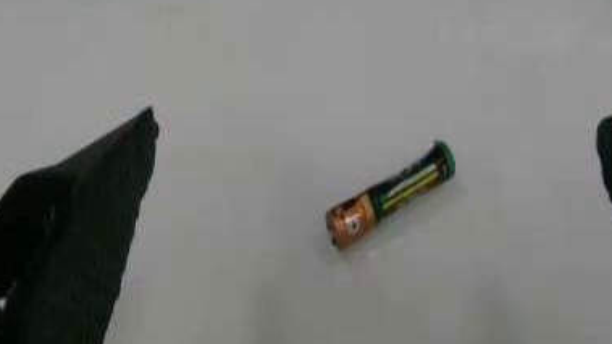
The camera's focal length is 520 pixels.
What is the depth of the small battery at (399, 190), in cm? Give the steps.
Physical size ≈ 4.1 cm
Edge pixels: (330, 234), (453, 156)
Apparent size = √((453 - 330)² + (234 - 156)²) = 146 px
Depth = focal length × physical size / apparent size = 520 × 4.1 / 146 = 14.6 cm
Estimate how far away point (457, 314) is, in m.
0.139
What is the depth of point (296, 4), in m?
0.214
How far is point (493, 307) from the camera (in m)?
0.139
